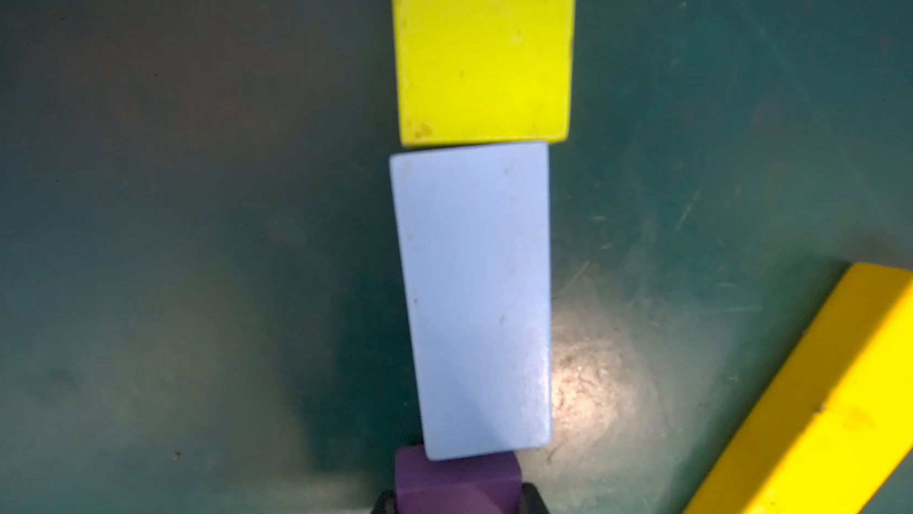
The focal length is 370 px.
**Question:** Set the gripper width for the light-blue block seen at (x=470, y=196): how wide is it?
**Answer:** 28 millimetres

